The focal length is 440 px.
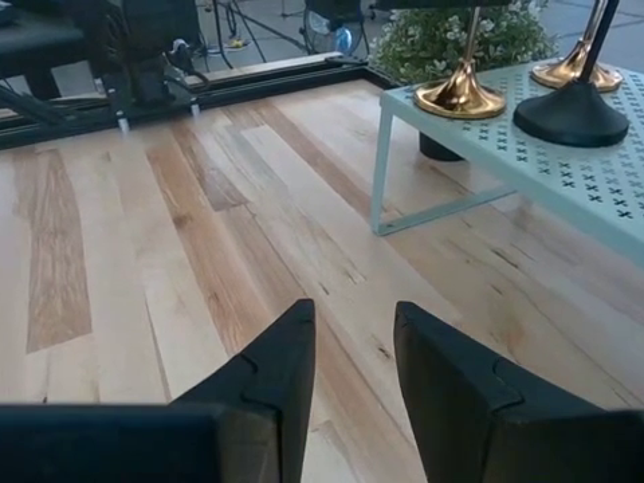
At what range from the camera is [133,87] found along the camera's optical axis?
2.079 feet

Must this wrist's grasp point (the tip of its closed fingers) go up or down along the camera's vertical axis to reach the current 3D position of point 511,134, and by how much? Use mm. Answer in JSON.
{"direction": "up", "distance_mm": 87}

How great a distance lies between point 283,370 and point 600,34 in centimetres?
29.1

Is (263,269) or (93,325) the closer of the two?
(93,325)

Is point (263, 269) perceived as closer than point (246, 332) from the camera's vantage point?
No

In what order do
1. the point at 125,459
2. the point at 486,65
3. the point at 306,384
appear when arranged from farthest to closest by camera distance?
1. the point at 486,65
2. the point at 306,384
3. the point at 125,459

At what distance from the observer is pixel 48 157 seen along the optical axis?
0.56 meters

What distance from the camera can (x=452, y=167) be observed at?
1.704ft

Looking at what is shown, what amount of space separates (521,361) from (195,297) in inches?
9.83

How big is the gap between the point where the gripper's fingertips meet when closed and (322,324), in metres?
0.23

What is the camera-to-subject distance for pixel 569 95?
10.95 inches

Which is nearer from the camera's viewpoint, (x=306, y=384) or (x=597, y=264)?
(x=306, y=384)

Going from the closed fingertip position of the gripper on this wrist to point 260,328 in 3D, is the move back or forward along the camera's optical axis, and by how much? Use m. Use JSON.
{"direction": "forward", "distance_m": 0.220}

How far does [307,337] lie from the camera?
0.09 metres

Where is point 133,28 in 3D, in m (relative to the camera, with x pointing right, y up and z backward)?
(-0.249, 0.281, -0.571)

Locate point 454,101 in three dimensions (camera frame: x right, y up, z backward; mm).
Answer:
(91, 97, -304)

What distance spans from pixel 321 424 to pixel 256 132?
44.0cm

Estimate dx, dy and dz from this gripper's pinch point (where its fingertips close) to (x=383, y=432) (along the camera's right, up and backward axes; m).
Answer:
(0.028, -0.096, -0.153)

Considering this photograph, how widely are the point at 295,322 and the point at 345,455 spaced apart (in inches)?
7.67

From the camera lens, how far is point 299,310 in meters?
0.10

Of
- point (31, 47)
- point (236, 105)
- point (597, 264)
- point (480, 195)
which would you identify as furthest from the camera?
point (31, 47)

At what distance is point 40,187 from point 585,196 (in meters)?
0.54

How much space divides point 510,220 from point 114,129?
0.54 metres

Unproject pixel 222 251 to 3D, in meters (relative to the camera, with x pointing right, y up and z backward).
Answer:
(-0.093, -0.009, -0.404)

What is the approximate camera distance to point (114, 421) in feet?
0.12

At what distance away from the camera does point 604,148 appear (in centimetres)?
26.4

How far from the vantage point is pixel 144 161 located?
545mm
